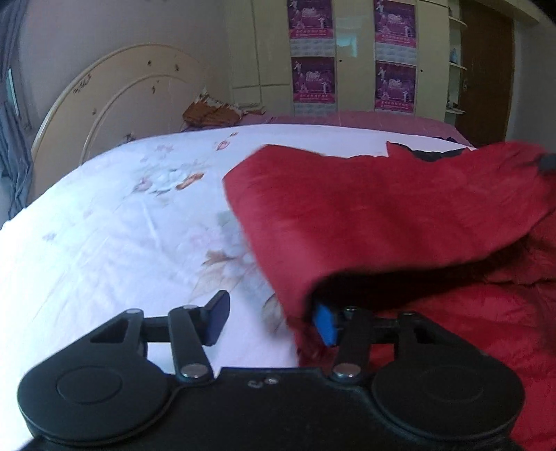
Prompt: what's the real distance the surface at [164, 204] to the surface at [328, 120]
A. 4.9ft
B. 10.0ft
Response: A. 4.9ft

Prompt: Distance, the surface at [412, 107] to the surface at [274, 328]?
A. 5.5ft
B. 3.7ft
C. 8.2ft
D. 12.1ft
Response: C. 8.2ft

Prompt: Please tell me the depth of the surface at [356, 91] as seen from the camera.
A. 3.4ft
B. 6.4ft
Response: B. 6.4ft

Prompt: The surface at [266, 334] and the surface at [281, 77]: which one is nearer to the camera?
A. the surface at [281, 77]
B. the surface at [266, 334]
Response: B. the surface at [266, 334]

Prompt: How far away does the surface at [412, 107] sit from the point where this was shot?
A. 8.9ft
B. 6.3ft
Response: B. 6.3ft

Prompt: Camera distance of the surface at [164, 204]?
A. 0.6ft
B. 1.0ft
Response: B. 1.0ft

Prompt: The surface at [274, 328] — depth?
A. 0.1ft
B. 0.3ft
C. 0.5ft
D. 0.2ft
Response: C. 0.5ft

